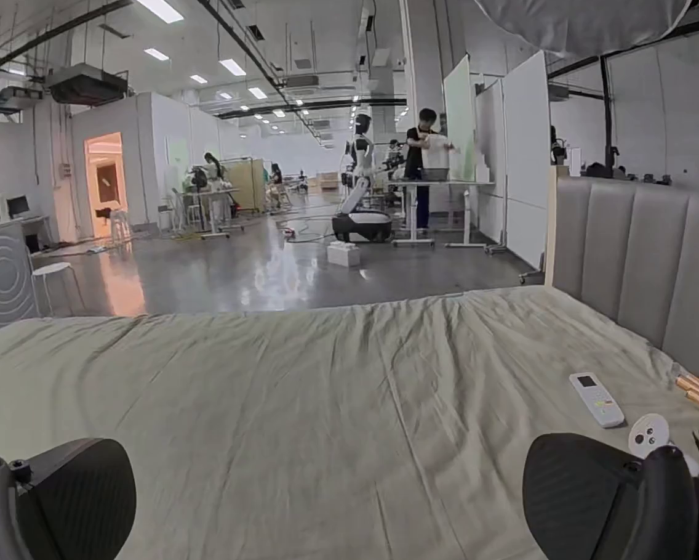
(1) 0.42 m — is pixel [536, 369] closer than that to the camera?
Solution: No.
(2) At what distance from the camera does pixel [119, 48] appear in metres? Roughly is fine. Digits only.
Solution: 5.0
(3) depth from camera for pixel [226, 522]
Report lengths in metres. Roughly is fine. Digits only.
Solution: 0.3
